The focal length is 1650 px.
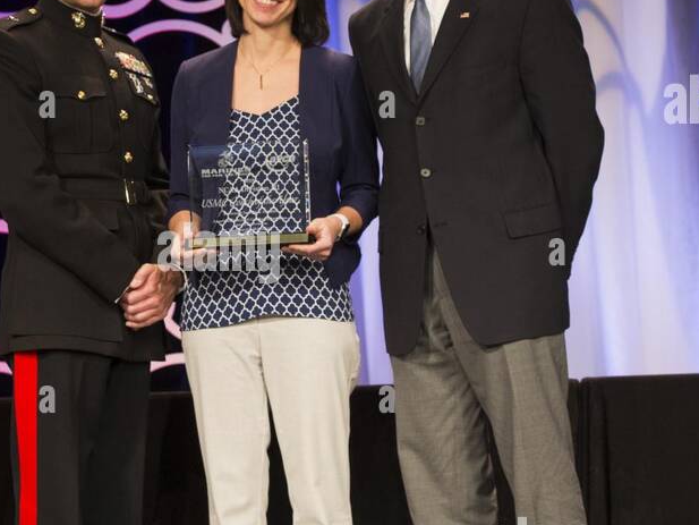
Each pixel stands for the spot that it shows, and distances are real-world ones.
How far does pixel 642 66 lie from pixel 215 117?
2.72 metres

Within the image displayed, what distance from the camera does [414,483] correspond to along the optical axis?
3660 millimetres

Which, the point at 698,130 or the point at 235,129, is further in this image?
the point at 698,130

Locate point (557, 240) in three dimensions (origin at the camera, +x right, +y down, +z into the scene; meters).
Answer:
(0.45, -0.05, 3.61)

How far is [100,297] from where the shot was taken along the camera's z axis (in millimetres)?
3569

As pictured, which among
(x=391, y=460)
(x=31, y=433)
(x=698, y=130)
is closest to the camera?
(x=31, y=433)

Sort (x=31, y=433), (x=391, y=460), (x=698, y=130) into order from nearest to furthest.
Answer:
1. (x=31, y=433)
2. (x=391, y=460)
3. (x=698, y=130)

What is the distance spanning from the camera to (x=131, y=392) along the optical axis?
145 inches

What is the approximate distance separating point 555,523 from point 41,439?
1.11m

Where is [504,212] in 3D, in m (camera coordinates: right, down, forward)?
(0.33, -0.11, 3.60)

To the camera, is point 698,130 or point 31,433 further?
point 698,130

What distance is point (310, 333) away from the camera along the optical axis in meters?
3.52

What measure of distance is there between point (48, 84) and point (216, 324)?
65 cm

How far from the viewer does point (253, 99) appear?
3666 millimetres

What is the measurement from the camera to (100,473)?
3.60 meters

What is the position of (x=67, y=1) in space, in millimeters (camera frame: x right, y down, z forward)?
(-642, -594, 3730)

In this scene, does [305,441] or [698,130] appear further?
[698,130]

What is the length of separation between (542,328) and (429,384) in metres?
0.28

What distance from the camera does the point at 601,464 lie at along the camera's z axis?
4156 mm

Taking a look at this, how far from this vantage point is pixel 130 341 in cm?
361

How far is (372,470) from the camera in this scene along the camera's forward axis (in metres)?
4.18

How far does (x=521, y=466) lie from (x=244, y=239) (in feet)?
2.54

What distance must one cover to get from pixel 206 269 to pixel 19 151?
48 cm
